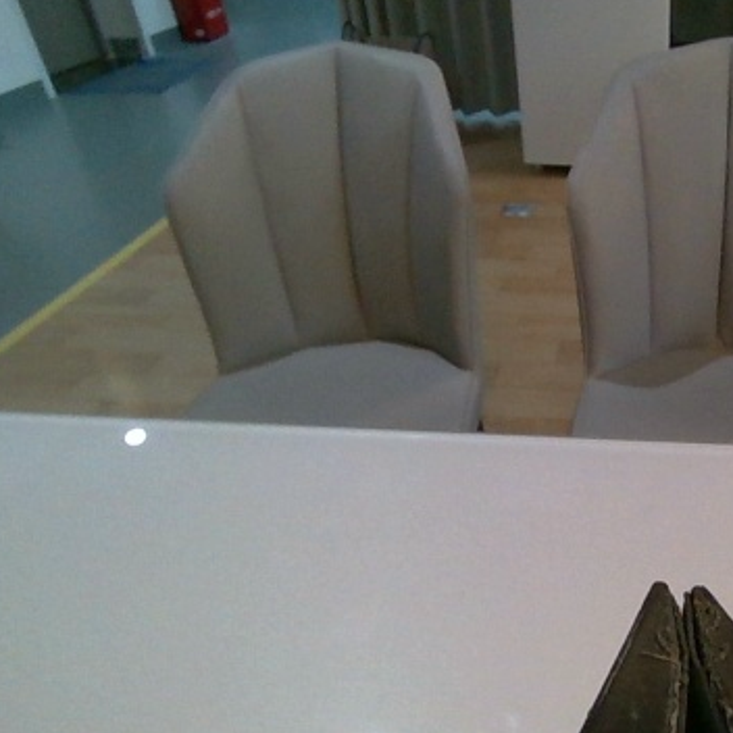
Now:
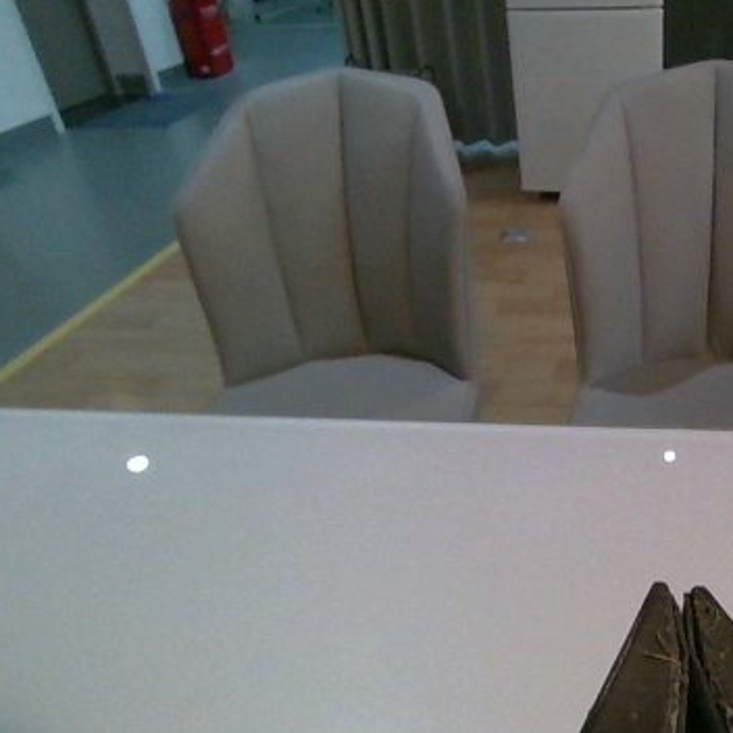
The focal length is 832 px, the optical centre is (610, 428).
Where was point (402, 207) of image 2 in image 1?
[402, 190]
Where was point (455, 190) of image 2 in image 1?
[456, 173]
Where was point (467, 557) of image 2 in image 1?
[471, 583]
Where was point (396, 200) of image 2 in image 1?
[396, 184]
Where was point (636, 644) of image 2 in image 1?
on the gripper
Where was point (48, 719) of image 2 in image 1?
out of view
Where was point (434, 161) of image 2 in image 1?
[435, 143]
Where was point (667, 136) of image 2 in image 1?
[679, 119]
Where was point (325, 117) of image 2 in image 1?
[321, 95]
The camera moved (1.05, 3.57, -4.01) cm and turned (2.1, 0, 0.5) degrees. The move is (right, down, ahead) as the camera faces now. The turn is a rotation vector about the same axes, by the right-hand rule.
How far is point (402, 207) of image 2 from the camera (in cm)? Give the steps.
In image 1: (402, 190)
Lens distortion: small
With the camera's turn undone = (402, 190) rotated by (-2.1, 0, -0.5) degrees = (402, 224)
Parallax in y = 224 - 207 = 17 px
Pixels from centre = 224 - 428 = -204 px
Depth = (focal length * move down - pixels from centre * move ahead) / parallax = (832 * 3.57 - (-204) * (-4.01)) / 17 = (2970.24 - 818.04) / 17 = 2152.2 / 17 = 126.6 cm
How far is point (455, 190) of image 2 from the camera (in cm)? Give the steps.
In image 1: (456, 173)
Lens distortion: small
With the camera's turn undone = (456, 173) rotated by (-2.1, 0, -0.5) degrees = (456, 207)
Parallax in y = 207 - 190 = 17 px
Pixels from centre = 207 - 428 = -221 px
Depth = (focal length * move down - pixels from centre * move ahead) / parallax = (832 * 3.57 - (-221) * (-4.01)) / 17 = (2970.24 - 886.21) / 17 = 2084.03 / 17 = 122.6 cm
